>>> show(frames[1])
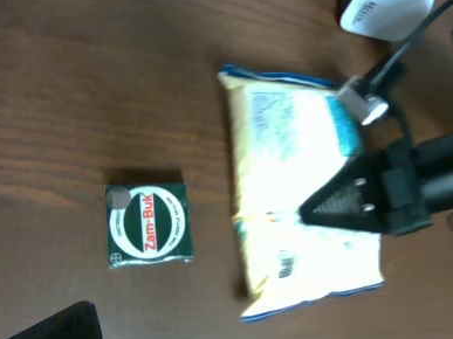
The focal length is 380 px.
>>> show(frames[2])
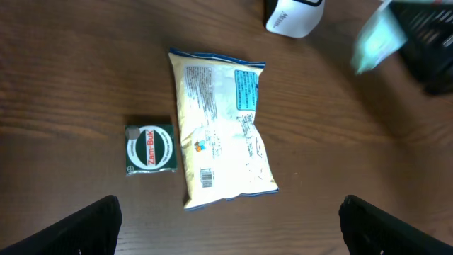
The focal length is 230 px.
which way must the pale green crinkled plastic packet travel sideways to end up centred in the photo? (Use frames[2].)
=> left
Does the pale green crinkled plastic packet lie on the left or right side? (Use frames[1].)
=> right
